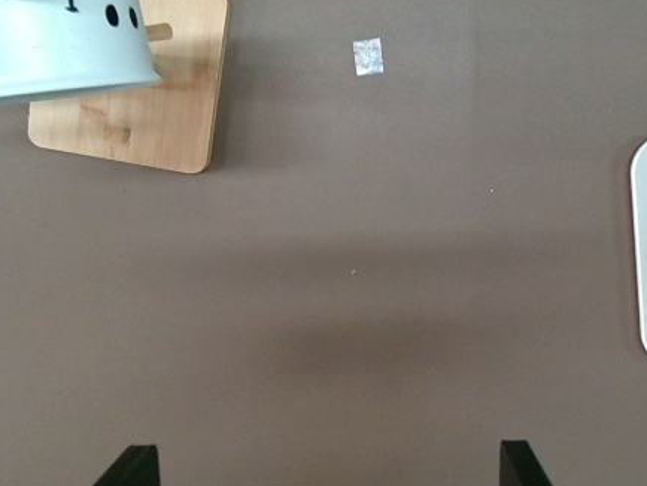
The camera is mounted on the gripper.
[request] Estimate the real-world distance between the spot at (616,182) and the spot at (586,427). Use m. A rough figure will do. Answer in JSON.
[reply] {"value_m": 0.24}
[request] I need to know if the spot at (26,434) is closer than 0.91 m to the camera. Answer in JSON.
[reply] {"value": true}
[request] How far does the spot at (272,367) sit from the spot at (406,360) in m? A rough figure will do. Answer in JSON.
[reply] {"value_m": 0.13}
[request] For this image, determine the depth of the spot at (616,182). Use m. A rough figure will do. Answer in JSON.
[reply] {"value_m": 0.51}
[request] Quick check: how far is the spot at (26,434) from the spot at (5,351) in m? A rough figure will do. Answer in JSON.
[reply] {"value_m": 0.09}
